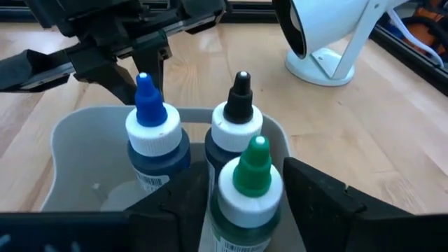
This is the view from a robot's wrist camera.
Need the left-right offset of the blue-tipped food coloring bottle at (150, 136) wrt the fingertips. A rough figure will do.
5 centimetres left, approximately.

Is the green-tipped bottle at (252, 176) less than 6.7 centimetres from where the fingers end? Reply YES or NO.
YES

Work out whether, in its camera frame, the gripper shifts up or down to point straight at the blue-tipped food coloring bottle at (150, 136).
Shift up.

